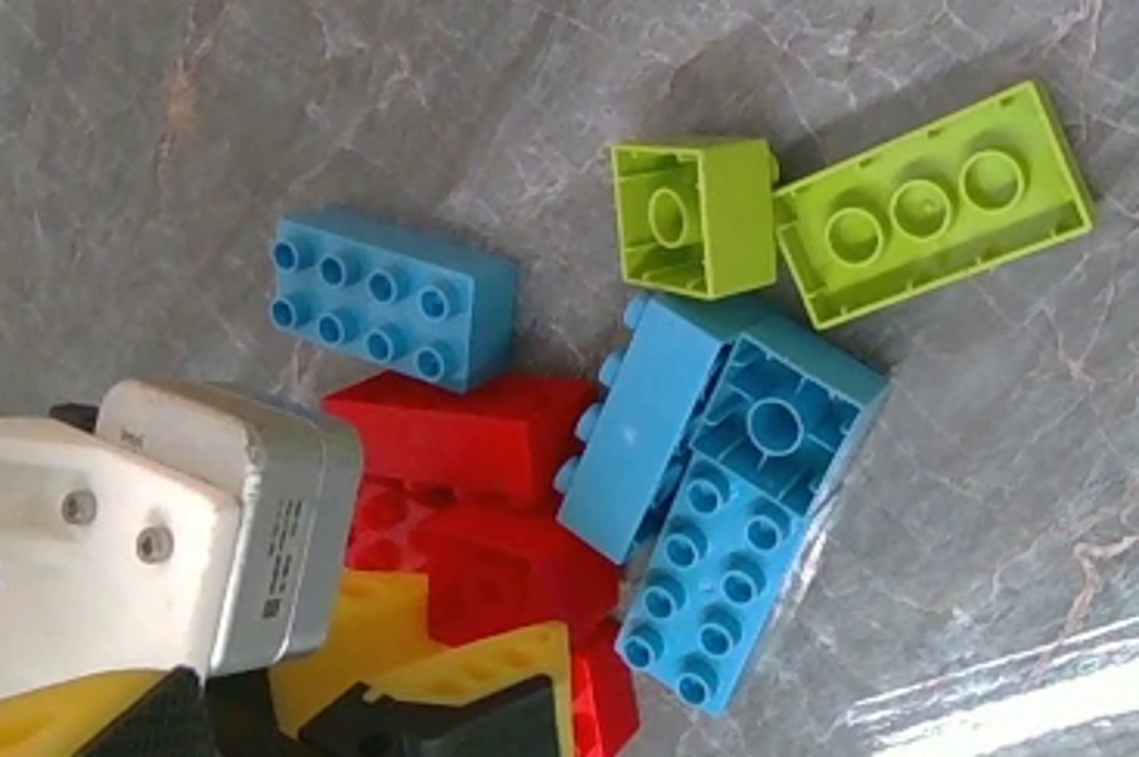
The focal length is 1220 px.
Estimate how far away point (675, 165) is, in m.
0.263
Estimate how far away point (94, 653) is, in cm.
19.3
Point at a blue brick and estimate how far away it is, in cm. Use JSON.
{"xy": [796, 401], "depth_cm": 26.3}
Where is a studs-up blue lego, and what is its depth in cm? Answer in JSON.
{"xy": [423, 308], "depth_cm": 30.2}
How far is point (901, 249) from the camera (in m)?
0.260
